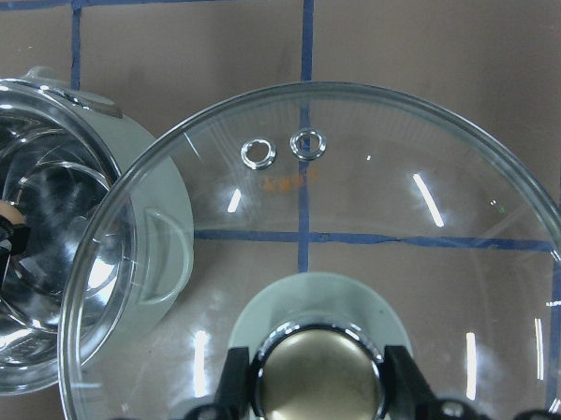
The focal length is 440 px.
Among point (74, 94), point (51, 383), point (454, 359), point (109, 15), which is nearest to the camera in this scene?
point (51, 383)

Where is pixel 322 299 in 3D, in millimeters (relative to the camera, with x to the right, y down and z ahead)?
(16, 34, 163)

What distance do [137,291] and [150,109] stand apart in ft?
0.659

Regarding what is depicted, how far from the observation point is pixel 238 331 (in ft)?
0.543

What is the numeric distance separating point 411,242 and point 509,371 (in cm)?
14.1

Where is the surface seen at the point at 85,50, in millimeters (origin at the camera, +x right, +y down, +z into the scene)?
(-202, -166, 453)

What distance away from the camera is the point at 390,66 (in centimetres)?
40.7

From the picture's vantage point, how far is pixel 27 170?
16.18 inches

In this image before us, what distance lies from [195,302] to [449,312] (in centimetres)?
24.5

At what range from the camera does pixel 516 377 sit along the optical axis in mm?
375

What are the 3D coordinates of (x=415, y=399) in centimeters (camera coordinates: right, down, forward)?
(3.7, 5.2, 11.7)

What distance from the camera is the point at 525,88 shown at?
389mm

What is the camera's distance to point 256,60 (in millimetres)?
426

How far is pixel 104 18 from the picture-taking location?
449 millimetres

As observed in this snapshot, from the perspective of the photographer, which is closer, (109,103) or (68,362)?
(68,362)

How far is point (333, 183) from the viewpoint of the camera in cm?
39.9

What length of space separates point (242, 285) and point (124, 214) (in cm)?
23.2

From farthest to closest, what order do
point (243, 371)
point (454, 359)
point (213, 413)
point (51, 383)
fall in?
point (454, 359), point (51, 383), point (243, 371), point (213, 413)

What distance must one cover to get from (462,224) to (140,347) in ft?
0.985

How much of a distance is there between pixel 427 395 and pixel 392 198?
29.1 centimetres

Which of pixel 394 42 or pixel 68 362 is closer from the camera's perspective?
pixel 68 362

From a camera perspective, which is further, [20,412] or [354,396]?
[20,412]

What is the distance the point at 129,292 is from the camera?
320 millimetres
